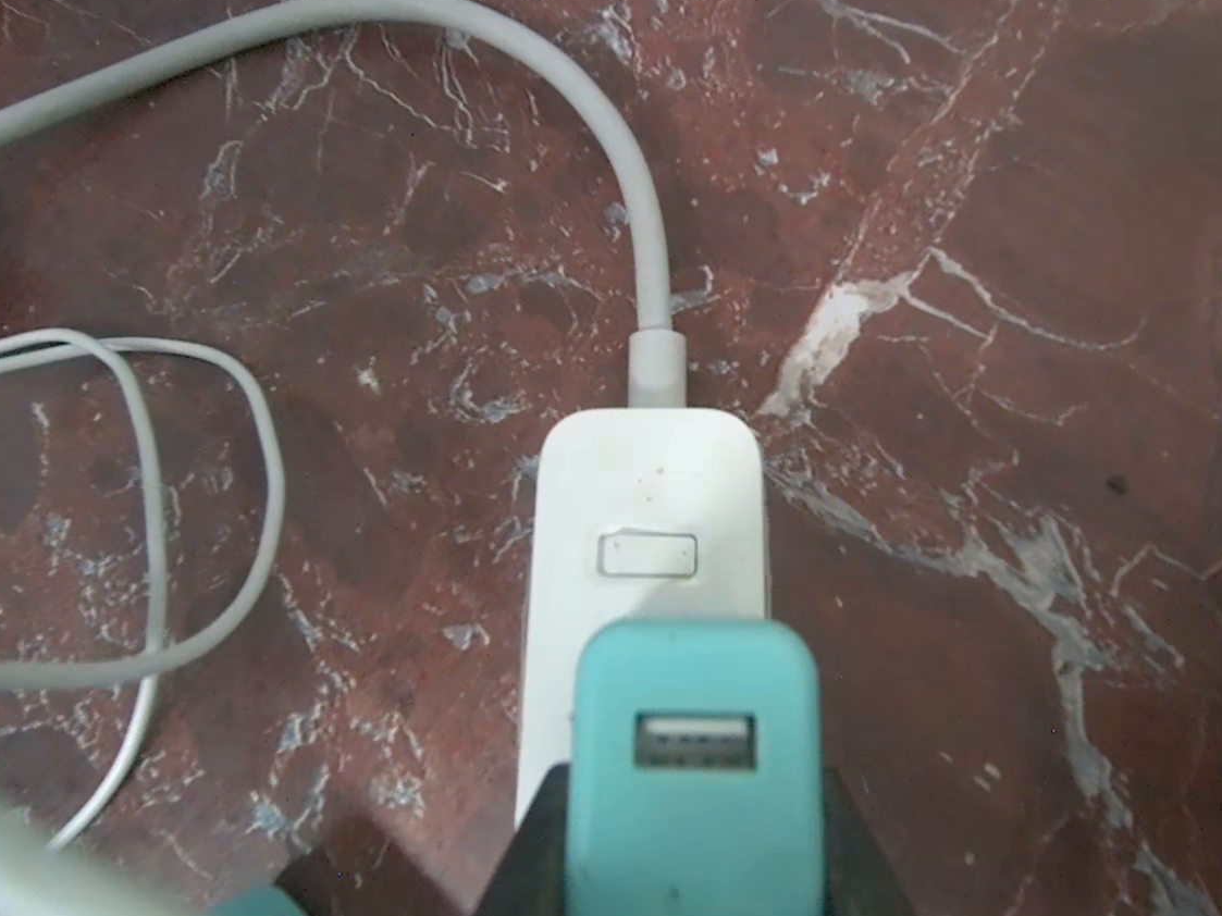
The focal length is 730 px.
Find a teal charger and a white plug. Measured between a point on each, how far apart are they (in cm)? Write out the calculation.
Teal charger: at (699, 803), depth ~ 7.3 cm
White plug: at (649, 540), depth ~ 12.6 cm
Difference in the image plane ~ 1.6 cm
Depth difference = 12.6 - 7.3 = 5.3 cm
Straight-line distance = sqrt(difference in the image plane**2 + depth difference**2) = sqrt(1.6**2 + 5.3**2) = 5.5 cm
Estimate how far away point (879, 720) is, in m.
0.139
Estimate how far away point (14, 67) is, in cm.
20.7
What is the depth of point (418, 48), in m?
0.194
